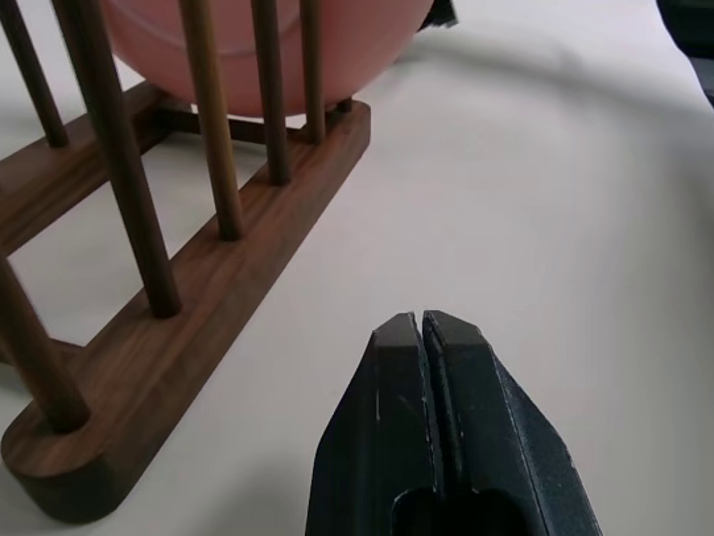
Distance of point [141, 362] from the lens? Tell me briefly.
Answer:
Roughly 13.1 cm from the viewpoint.
Camera distance of point [630, 226]? Tell me briefly.
Answer:
I'd estimate 21.6 cm.
Tell me the distance from the viewpoint to point [632, 281]. Tell me briefly.
Answer:
It's about 18.7 cm away.
Depth estimate for point [382, 334], please. Tell me briefly.
Answer:
Its depth is about 8.4 cm.
Depth comparison between point [430, 227] and point [33, 441]: which is farther? Tell me briefly.
Answer:
Point [430, 227], it's more distant.
